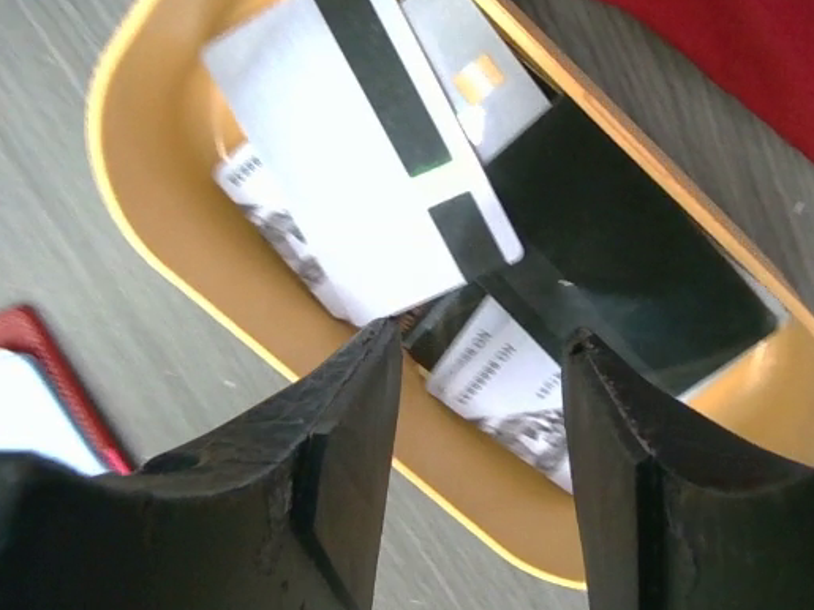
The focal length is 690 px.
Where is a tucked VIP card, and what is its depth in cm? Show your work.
Position in the image: (321, 70)
Endpoints: (283, 0), (446, 290)
Size in pixels = √((446 - 283)² + (290 - 0)²) = 333 px
Real size ≈ 8.4 cm
Depth = focal length × real size / size in pixels = 690 × 8.4 / 333 = 17.4 cm
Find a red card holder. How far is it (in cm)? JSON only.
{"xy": [10, 331], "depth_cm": 22.9}
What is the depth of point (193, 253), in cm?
17.2
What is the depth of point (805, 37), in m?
0.16
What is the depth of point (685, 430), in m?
0.09
